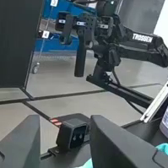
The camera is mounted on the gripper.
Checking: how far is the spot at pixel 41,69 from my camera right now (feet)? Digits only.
13.8

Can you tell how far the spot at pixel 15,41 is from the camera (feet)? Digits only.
9.2

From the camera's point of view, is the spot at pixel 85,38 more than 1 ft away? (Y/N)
Y.

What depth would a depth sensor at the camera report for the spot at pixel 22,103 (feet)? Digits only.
9.1

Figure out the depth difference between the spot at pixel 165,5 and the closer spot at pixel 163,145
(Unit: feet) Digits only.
14.6

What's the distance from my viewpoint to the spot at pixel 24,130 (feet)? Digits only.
0.3

